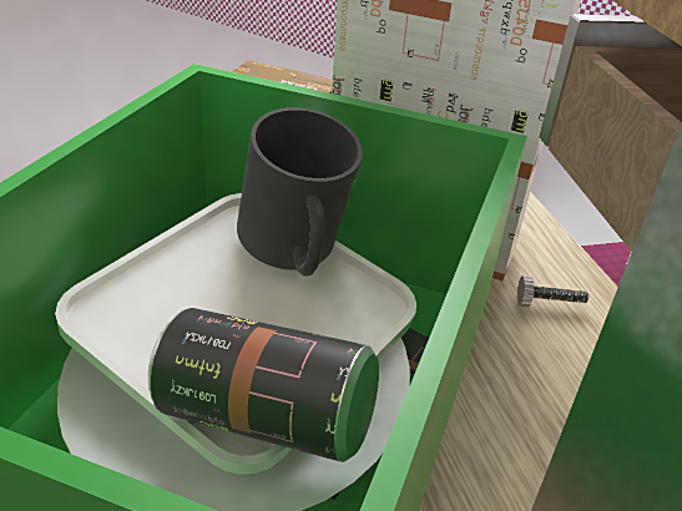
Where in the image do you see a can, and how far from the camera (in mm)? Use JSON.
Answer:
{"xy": [266, 382], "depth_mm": 370}

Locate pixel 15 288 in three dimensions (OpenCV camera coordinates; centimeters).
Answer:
(-21.5, 2.2, 45.7)

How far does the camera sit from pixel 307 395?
36.2cm

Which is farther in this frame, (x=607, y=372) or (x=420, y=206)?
(x=420, y=206)

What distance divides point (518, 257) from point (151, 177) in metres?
0.37

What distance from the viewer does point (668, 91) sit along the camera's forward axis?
0.41m

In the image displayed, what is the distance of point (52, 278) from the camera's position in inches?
19.34

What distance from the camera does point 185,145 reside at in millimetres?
616

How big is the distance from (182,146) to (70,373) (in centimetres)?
23.0

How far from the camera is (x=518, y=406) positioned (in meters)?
0.54

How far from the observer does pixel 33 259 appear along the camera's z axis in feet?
1.53

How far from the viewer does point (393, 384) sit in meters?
0.48

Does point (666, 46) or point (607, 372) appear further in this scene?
point (666, 46)

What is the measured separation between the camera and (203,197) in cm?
67.7

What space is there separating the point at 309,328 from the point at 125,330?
0.422 ft

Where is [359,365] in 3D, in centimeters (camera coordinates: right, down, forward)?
(1.0, 5.9, 36.9)

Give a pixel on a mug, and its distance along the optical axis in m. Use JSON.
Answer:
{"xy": [291, 196], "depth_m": 0.476}

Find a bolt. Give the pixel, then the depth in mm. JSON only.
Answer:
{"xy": [546, 293], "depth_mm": 629}

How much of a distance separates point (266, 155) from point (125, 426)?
22.3 centimetres

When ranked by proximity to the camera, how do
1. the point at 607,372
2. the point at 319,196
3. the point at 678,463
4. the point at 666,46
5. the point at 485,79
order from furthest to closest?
the point at 485,79, the point at 319,196, the point at 666,46, the point at 607,372, the point at 678,463
